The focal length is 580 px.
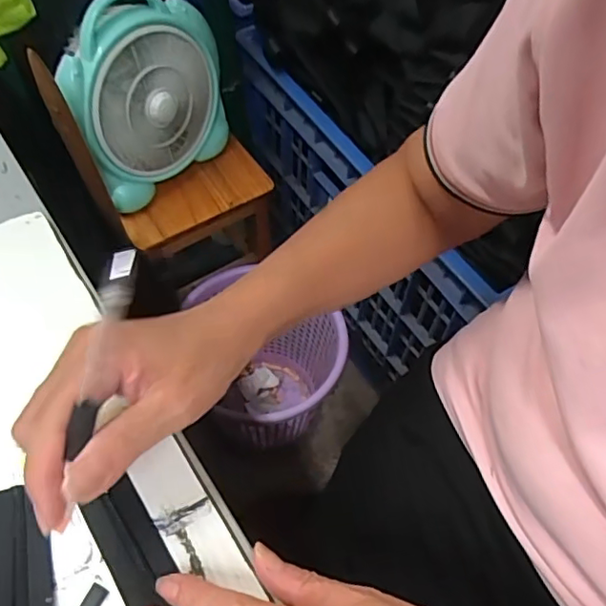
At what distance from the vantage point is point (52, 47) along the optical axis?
1.27m

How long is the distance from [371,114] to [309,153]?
0.381 ft

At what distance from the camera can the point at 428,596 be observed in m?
0.43

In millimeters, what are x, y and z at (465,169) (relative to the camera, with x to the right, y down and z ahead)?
(90, -74, 335)

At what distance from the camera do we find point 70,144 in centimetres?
63.1

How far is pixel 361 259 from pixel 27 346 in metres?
0.22

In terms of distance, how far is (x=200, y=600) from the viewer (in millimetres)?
263

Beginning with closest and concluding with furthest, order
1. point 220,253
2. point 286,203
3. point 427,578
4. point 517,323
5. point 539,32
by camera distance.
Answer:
point 539,32 → point 517,323 → point 427,578 → point 286,203 → point 220,253

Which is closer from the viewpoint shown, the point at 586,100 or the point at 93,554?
the point at 586,100

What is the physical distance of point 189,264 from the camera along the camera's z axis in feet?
3.95

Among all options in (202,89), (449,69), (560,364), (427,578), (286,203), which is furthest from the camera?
(286,203)

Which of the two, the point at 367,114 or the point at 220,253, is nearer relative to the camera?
the point at 367,114

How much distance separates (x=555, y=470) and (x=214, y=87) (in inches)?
26.84

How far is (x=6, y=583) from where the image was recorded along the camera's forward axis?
27.8 cm

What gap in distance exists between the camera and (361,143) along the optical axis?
83.8cm

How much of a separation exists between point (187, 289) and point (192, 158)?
0.681ft

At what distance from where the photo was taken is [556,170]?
0.862ft

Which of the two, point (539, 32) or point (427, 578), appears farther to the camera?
point (427, 578)

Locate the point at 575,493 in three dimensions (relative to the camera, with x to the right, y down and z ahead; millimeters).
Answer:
(152, 107, 321)

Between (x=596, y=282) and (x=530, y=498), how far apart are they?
16.4 centimetres

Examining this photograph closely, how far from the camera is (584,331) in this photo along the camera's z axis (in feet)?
0.87

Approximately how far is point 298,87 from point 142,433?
27.89 inches

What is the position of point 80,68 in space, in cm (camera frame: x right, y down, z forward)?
(-25.0, -26.1, 66.0)
